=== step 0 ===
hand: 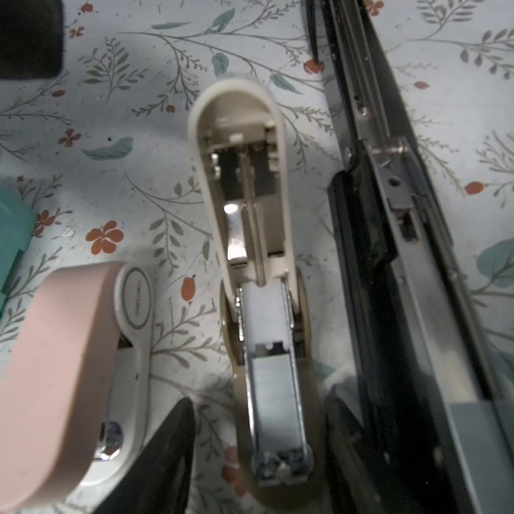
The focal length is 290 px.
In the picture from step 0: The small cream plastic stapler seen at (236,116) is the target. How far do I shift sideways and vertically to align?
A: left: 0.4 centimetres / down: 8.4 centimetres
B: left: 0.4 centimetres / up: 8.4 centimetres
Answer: B
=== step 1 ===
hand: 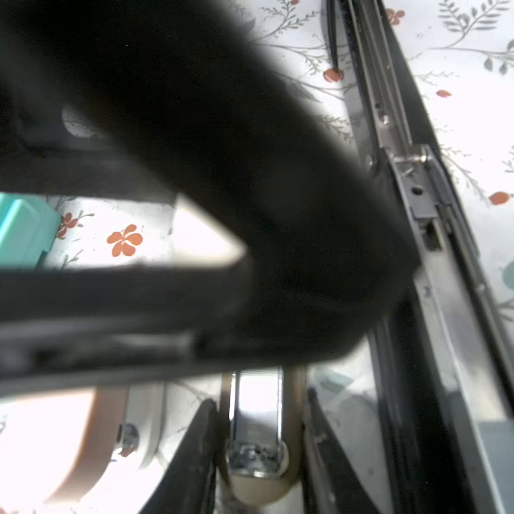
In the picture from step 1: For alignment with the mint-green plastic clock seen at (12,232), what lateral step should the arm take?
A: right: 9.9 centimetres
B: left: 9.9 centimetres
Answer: B
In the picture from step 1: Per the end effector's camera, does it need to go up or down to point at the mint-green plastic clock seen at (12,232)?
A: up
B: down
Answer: A
